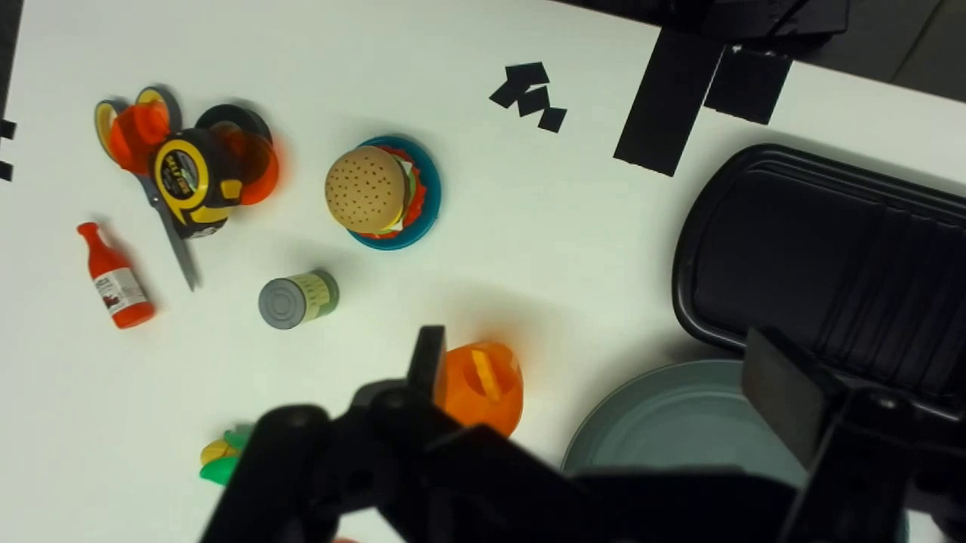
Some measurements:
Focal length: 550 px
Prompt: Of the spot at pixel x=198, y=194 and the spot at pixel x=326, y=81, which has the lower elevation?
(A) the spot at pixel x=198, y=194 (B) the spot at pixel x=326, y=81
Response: B

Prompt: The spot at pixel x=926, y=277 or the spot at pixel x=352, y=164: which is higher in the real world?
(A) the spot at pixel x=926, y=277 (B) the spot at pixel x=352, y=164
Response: B

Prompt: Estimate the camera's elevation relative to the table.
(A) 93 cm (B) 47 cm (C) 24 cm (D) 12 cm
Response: B

